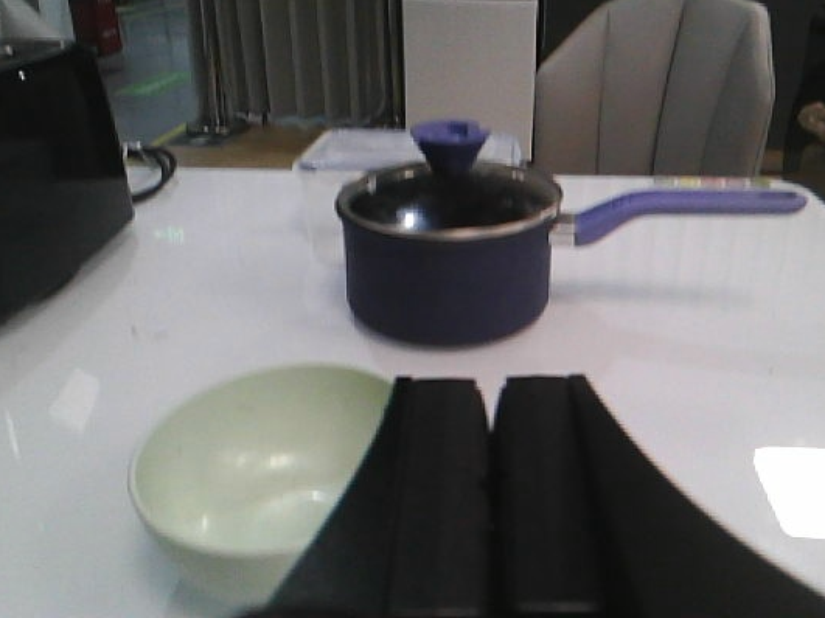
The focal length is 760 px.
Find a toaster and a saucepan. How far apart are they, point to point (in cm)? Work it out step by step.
Toaster: at (58, 199), depth ≈ 62.9 cm
Saucepan: at (448, 233), depth ≈ 53.6 cm
Gap across the image ≈ 32.2 cm
Depth gap = 62.9 − 53.6 = 9.3 cm
Distance = √(gap across the image² + depth gap²) = √(32.2² + 9.3²) = 33.5 cm
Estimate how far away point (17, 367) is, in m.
0.539
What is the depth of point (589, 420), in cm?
10.3
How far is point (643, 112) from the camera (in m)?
1.625
